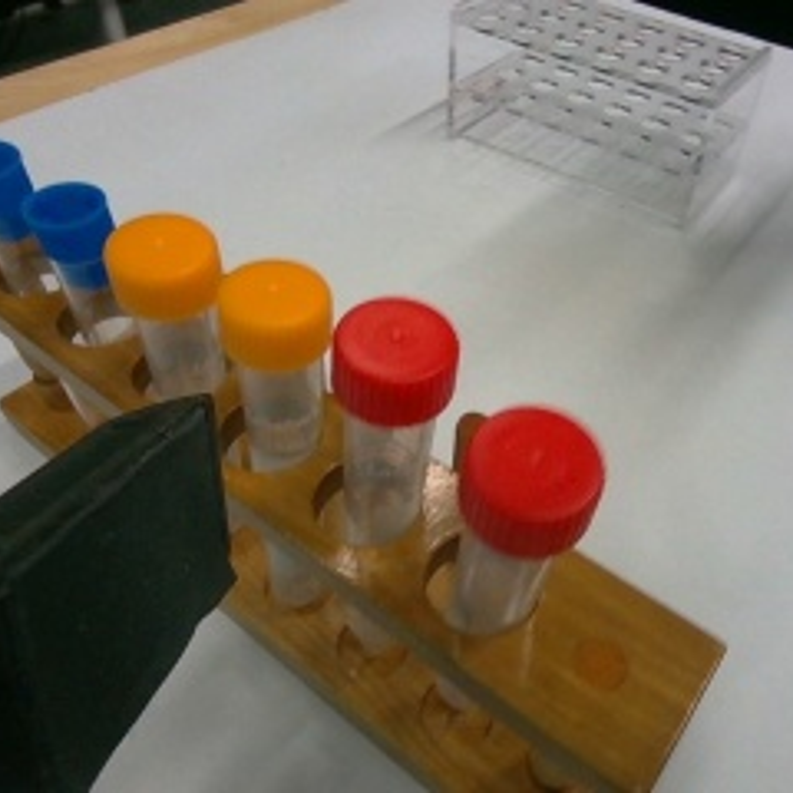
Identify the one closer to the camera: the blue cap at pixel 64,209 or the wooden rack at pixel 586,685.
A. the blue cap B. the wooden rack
B
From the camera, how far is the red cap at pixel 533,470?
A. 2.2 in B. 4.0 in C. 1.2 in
B
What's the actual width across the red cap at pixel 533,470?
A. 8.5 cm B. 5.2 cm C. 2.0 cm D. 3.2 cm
C
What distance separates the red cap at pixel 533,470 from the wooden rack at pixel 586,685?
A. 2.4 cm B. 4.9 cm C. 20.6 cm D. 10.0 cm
B
